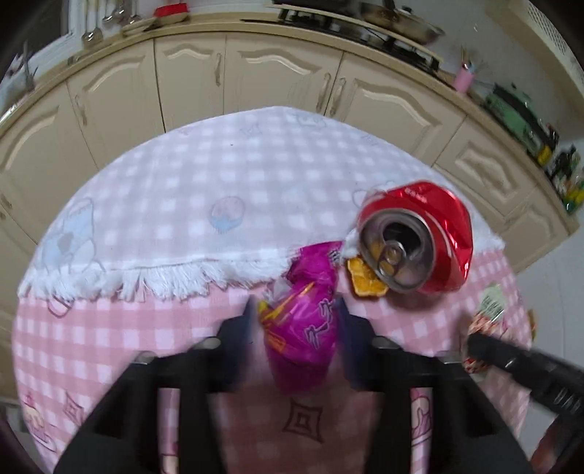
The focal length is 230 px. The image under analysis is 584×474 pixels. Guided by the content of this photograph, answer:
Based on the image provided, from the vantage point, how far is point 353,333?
0.286 feet

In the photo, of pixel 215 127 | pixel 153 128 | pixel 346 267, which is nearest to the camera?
pixel 346 267

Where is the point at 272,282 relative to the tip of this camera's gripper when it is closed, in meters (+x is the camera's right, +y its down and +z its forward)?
(-0.012, -0.012, 0.001)

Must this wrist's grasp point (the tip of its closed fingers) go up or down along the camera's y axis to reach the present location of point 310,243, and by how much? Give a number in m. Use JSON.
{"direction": "up", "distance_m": 0.035}

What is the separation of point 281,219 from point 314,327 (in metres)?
0.085

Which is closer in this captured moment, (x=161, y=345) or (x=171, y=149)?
(x=161, y=345)

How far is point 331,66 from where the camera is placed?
50.5 centimetres

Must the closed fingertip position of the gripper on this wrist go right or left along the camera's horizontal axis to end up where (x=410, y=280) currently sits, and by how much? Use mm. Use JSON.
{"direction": "right", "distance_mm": 63}

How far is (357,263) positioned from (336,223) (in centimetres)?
4.0

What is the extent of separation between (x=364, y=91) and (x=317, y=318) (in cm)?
68.3

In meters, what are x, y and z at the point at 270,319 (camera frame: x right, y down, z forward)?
(-0.011, 0.037, 0.105)

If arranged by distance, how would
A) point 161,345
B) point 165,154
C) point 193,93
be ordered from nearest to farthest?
point 161,345
point 165,154
point 193,93

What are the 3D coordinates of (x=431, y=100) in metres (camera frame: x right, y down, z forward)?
(0.398, -0.415, 0.459)

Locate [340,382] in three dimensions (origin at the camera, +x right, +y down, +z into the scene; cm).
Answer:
(2.7, 8.1, 11.2)

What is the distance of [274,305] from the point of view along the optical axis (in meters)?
0.110

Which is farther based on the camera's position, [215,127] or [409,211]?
[215,127]

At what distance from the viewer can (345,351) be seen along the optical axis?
3.30 inches

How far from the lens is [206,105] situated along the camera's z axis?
0.756m

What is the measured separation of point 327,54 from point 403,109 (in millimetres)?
278

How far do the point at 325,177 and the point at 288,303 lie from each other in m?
0.127

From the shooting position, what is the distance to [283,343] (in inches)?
3.84

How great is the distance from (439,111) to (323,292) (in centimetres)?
68.9

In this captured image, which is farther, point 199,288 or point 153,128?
point 153,128

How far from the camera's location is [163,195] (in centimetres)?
15.4

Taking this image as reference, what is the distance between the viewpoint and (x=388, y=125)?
0.590 m

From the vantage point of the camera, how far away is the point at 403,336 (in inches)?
5.22

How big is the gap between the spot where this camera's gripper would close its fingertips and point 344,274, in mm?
41
